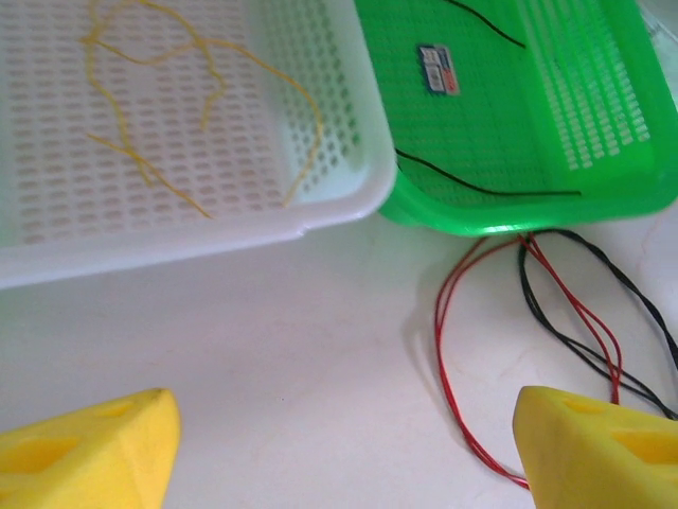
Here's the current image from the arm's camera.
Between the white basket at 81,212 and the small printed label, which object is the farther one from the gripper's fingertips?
the small printed label

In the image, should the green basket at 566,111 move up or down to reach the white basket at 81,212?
down

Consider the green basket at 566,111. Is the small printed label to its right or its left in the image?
left

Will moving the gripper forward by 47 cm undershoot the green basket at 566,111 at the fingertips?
no

